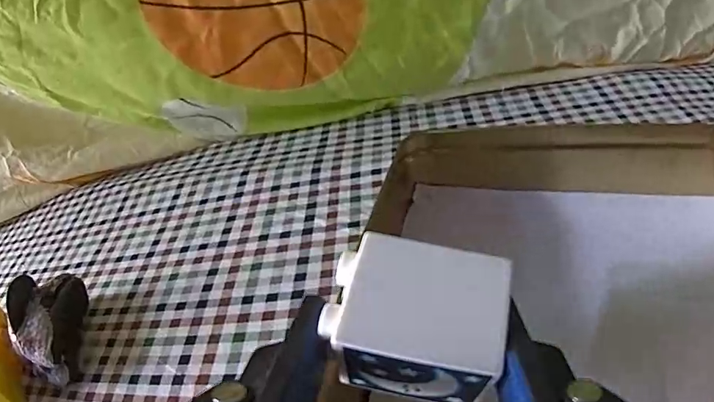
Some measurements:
Input: If the gold tin tray near (x=567, y=140) slid sideways at a constant speed, which way, right or left, would get it out of the photo later?
Output: Left.
Input: A hand reaching in from which edge of the photo is less likely to knock the checked cloth near (x=200, y=236), right or left?
Output: Right.
